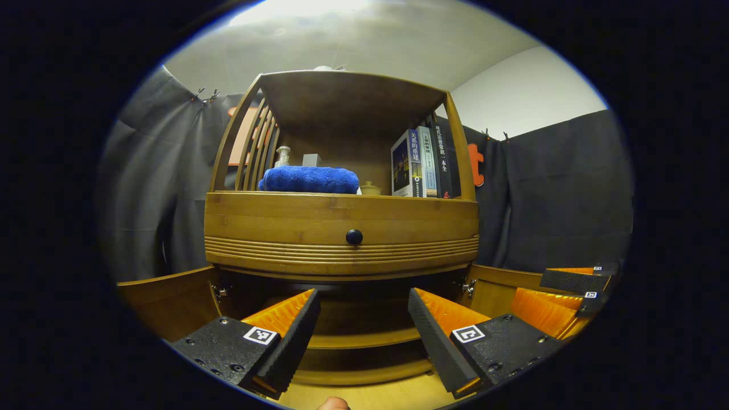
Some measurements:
What depth does the camera see the folded blue towel at [310, 179] at? No need to be exact. Write numbers in words.
Three hundred three millimetres.
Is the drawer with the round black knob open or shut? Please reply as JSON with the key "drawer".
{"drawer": "shut"}
From the wooden shoe cabinet at [342, 228], how far is the folded blue towel at [310, 179]? No need to be exact. Write numbers in words.
One hundred twelve millimetres.
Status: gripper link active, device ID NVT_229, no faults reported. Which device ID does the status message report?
The reported device ID is NVT_229.
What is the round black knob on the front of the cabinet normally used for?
Pulling the drawer open
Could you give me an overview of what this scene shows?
A wooden cabinet stands in front of dark curtains, with some items on its upper shelf, a drawer below that and a compartment at the bottom. Black and orange gripper jaws reach in from the lower part of the view. A pale ceiling and part of a light wall show above the curtains.
